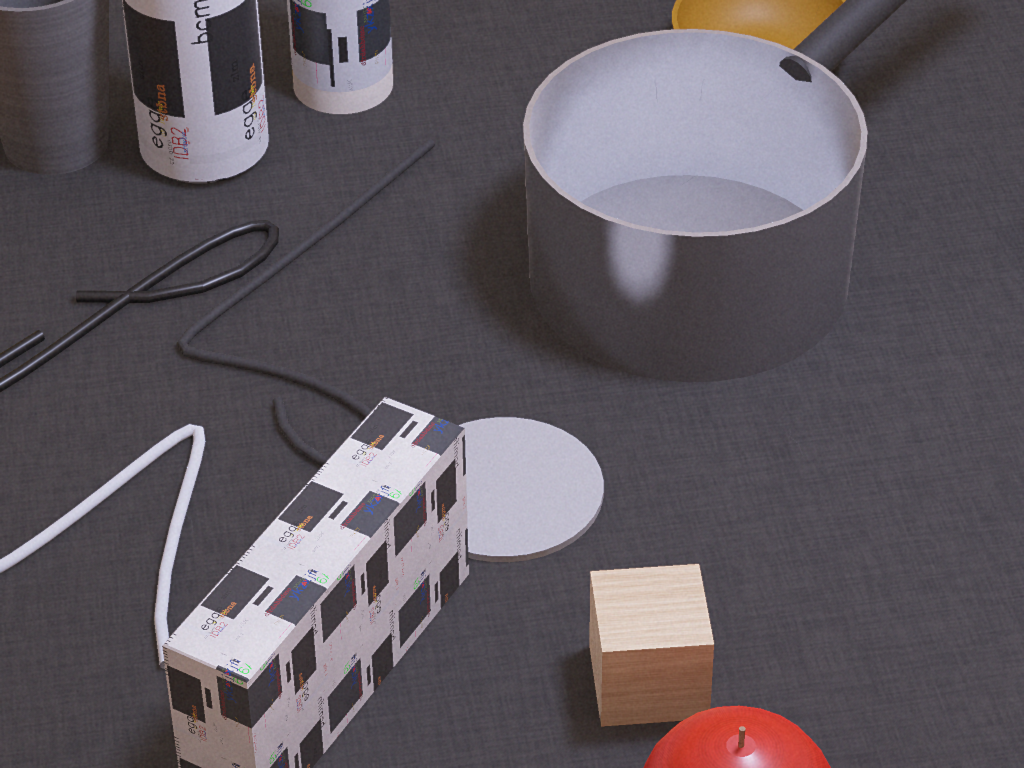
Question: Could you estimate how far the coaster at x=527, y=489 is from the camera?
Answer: about 1.34 m

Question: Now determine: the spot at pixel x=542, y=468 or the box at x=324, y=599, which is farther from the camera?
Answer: the spot at pixel x=542, y=468

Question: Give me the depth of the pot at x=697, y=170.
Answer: about 1.52 m

